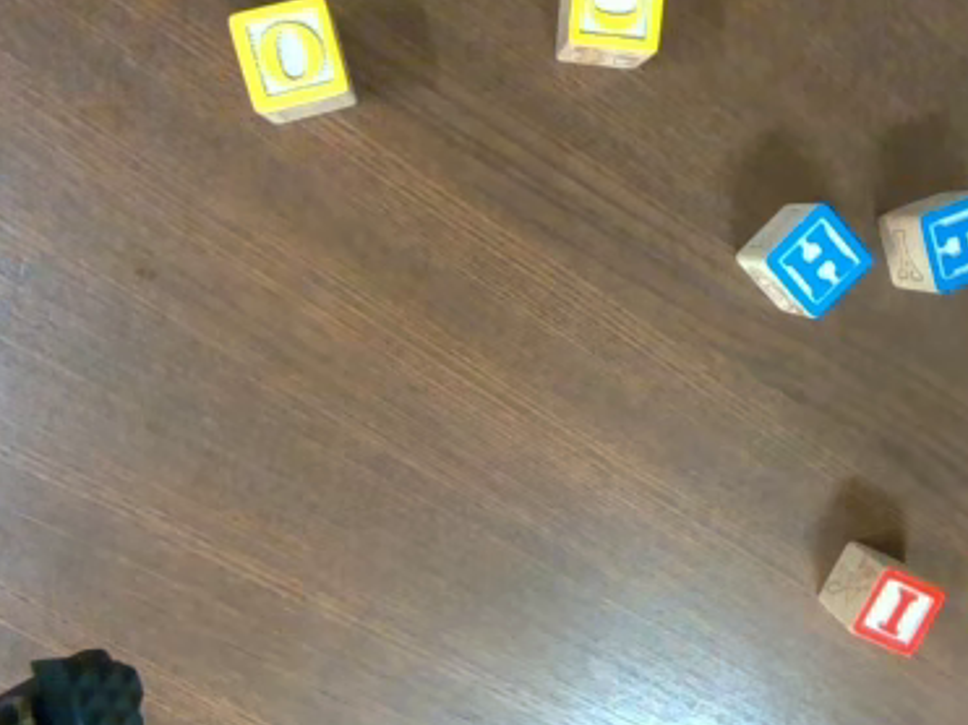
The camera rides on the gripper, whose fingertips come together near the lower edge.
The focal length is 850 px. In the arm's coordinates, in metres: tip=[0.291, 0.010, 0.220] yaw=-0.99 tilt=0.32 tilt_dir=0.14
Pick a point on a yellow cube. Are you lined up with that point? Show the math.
Yellow cube: pixel (288, 53)
Where the gripper would land: (467, 381)
Error right in the picture ≈ -0.056 m
Error up in the picture ≈ 0.110 m
Picture right, in the arm's axes = (cos(yaw), sin(yaw)) = (cos(-0.99), sin(-0.99)) = (0.549, -0.836)
Picture up, in the arm's axes = (-sin(yaw), cos(yaw)) = (0.836, 0.549)
Move = error right × picture right + error up × picture up = -0.056 × (0.549, -0.836) + 0.110 × (0.836, 0.549) = (0.061, 0.107) m
Goal = tip + move = (0.291, 0.010) + (0.061, 0.107) = (0.352, 0.117) m
Length of the move = √(0.061² + 0.107²) = 0.123 m
Lined up (within 0.02 m)? 0.123 ≥ 0.02, so no
